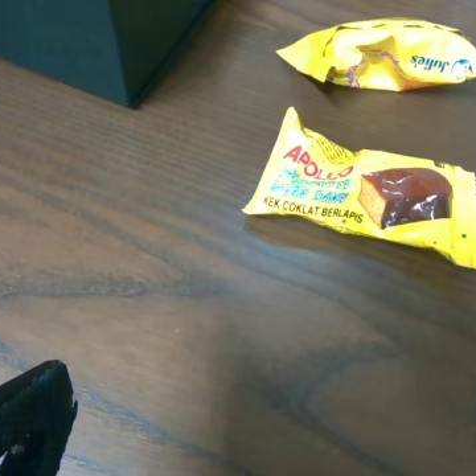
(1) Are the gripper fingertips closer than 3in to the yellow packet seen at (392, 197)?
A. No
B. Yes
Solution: A. No
